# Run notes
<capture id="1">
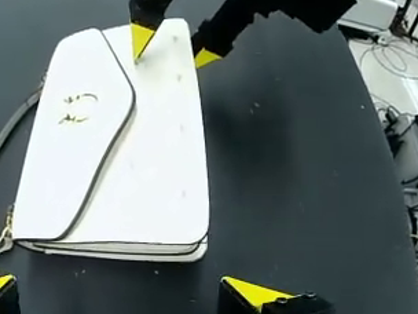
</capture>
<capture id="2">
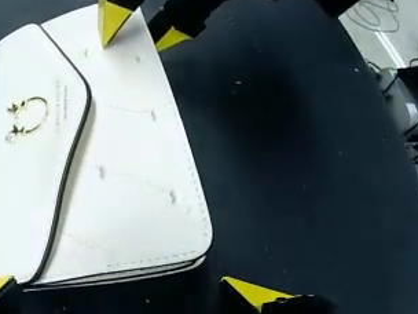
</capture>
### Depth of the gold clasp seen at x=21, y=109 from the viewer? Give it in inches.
Estimated at 6.0 inches.

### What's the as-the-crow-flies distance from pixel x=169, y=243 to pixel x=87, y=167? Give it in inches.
Roughly 2.3 inches in a straight line.

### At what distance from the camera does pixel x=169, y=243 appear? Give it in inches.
It's roughly 5.0 inches from the lens.

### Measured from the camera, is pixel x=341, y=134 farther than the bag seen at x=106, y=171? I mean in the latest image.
Yes.

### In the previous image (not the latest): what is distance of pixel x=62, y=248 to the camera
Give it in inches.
Maybe 6.8 inches.

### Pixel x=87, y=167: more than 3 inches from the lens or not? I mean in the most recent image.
Yes.

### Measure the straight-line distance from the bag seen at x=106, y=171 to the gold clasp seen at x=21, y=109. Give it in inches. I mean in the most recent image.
3.0 inches

